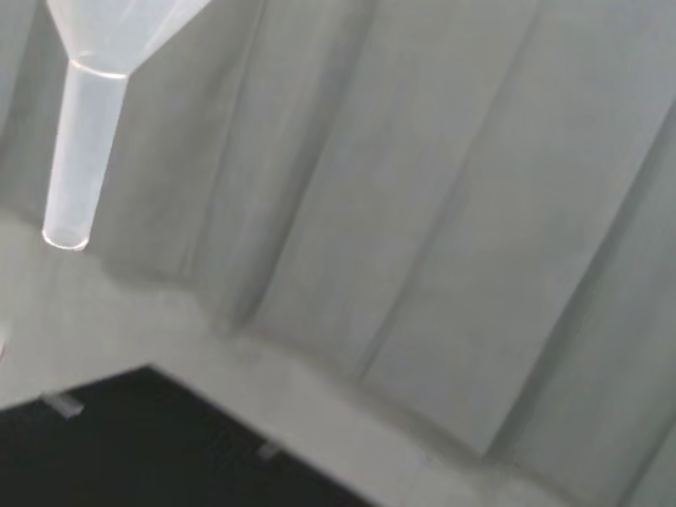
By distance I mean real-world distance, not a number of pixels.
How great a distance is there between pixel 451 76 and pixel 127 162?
1.611ft

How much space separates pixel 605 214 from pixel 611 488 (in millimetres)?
380

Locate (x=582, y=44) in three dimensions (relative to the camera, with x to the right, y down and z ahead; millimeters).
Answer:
(284, -247, 766)

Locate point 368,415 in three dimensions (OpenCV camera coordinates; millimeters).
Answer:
(40, 239, 956)

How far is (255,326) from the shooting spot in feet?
3.327

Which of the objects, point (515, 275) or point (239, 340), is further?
point (239, 340)

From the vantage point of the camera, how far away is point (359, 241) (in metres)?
0.905

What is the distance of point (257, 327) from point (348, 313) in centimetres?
16.1

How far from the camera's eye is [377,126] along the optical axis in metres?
0.860

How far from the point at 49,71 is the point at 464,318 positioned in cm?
71.2

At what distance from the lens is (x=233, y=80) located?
2.996 ft

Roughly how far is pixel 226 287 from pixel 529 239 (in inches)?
18.34

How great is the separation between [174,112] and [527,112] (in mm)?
488

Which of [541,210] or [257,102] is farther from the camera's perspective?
[257,102]

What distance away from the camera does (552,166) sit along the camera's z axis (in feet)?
2.636

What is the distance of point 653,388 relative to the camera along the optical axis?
0.831 meters

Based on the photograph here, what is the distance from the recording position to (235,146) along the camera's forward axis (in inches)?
37.13

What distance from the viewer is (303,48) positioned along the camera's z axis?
86.7 cm

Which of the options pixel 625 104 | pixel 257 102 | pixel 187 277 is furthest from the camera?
pixel 187 277

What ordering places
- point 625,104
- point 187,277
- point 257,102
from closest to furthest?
1. point 625,104
2. point 257,102
3. point 187,277

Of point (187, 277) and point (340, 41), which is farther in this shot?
point (187, 277)

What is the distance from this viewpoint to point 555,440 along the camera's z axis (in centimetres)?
89.1

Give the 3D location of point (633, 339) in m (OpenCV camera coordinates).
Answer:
(0.370, 0.108, 0.825)
